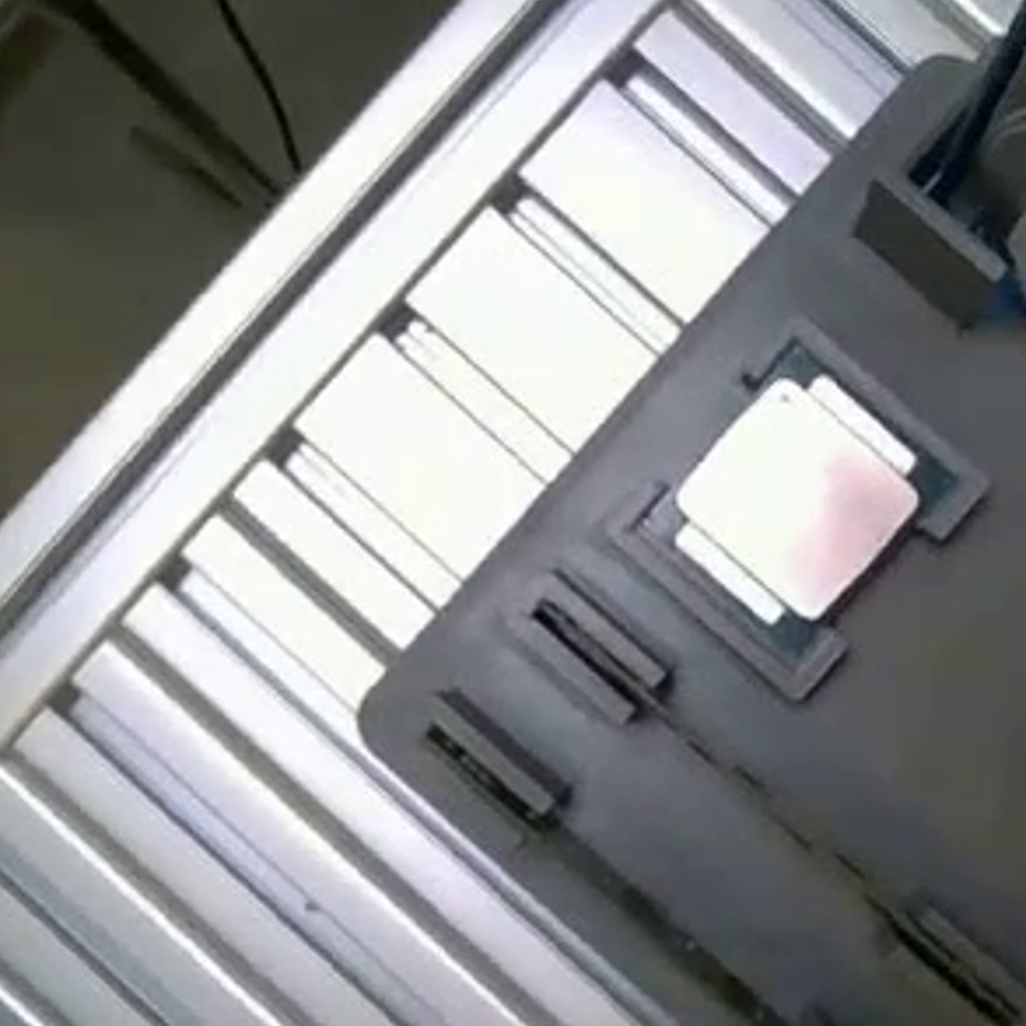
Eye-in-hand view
With x growing to the right, is centre_x minus the square silver processor chip at (x=796, y=502)'s x greater than zero? Return JSON.

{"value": "no"}

With x growing to the right, is centre_x minus the square silver processor chip at (x=796, y=502)'s x less than zero? Return JSON.

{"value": "yes"}

